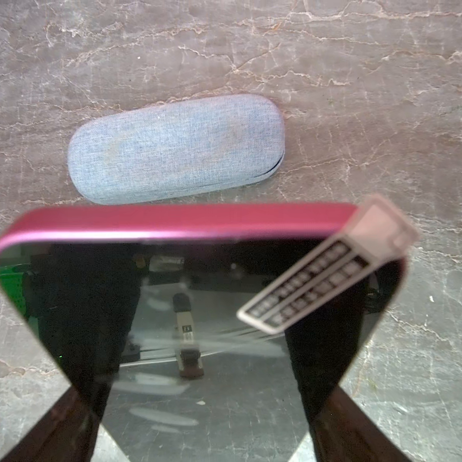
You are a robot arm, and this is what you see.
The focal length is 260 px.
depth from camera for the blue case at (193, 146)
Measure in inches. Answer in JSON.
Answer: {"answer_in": 7.3}
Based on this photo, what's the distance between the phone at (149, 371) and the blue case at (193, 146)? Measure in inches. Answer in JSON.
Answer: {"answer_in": 5.8}
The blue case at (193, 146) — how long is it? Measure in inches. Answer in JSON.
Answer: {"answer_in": 6.3}
